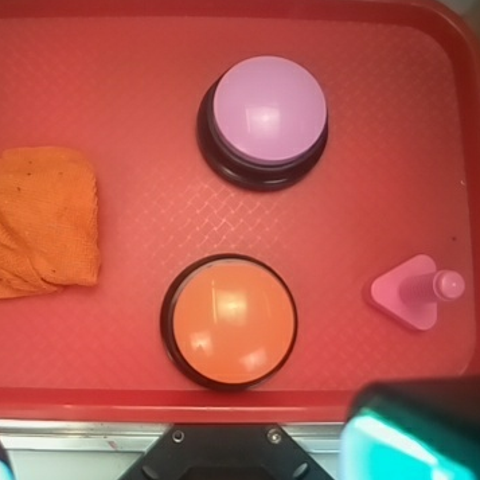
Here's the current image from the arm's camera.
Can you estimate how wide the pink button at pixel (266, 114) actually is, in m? ~0.070 m.
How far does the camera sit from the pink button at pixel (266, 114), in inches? ~10.5 in.
